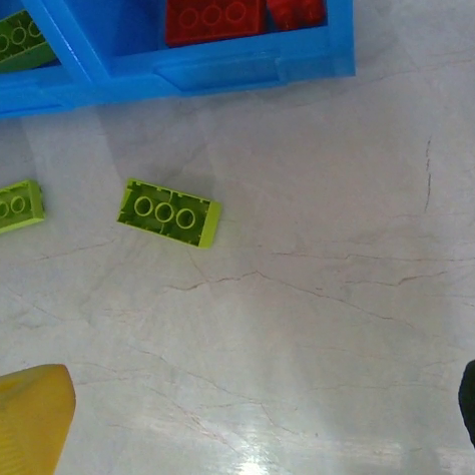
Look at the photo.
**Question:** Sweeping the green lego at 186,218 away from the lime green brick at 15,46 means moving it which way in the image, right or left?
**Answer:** Right

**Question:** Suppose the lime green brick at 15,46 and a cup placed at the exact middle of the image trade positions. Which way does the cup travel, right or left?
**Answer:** Left

